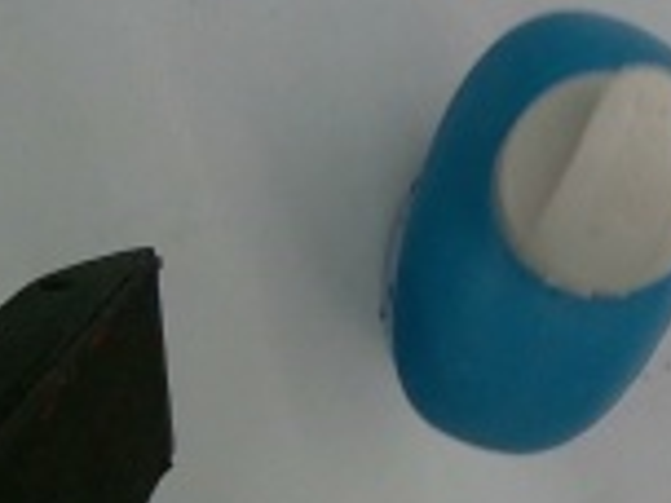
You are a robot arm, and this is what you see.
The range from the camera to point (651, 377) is 0.325 meters.
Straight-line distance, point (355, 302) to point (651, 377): 0.106 meters.
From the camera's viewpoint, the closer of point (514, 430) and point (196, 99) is point (514, 430).
